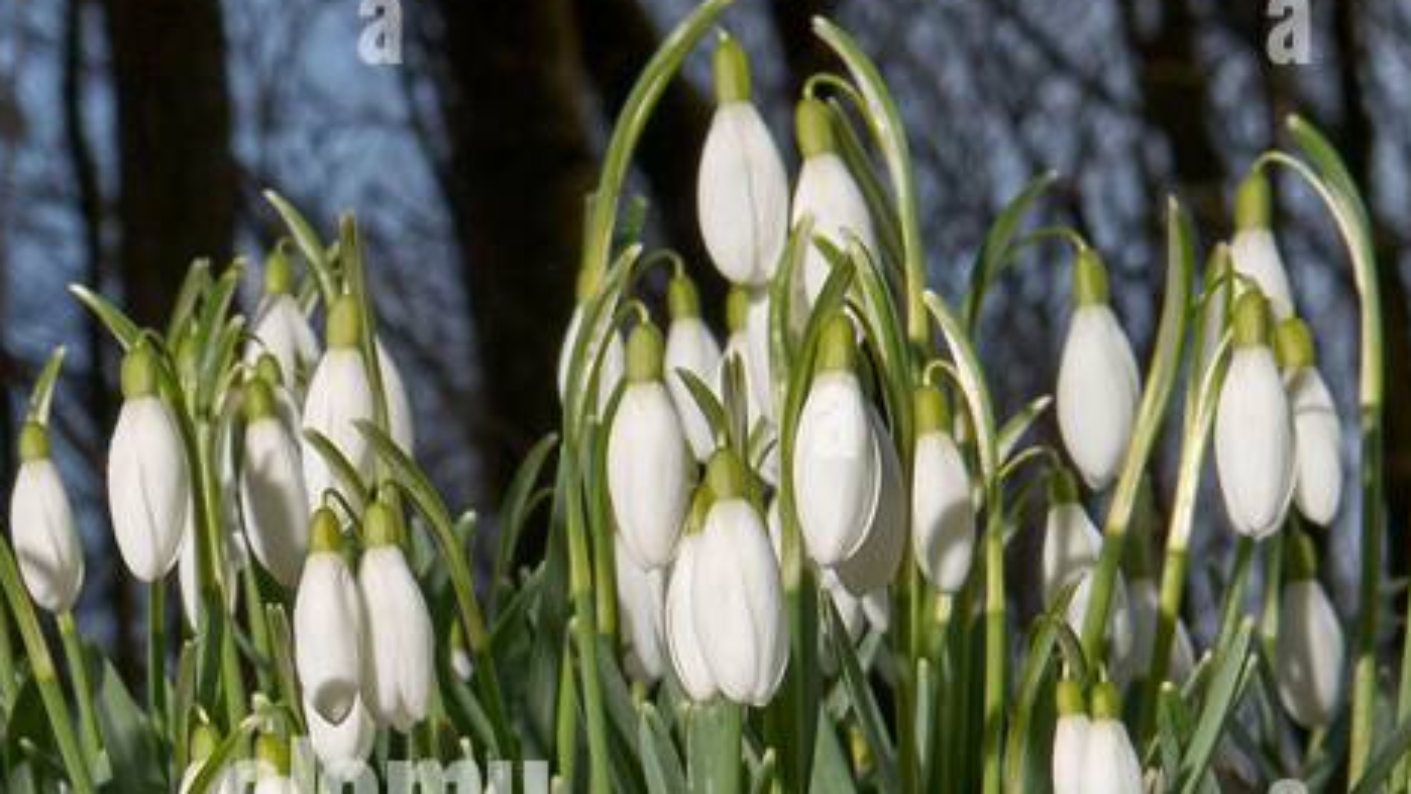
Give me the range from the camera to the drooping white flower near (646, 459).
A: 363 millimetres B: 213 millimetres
A
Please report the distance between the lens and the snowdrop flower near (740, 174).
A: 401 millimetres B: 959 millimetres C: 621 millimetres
A
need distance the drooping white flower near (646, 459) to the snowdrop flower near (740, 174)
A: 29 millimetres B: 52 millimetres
B
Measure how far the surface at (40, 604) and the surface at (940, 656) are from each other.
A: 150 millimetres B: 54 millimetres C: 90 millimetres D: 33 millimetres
C
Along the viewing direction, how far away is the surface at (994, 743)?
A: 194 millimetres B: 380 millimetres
B
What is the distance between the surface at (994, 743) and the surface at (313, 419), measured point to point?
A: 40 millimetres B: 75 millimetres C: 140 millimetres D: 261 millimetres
B
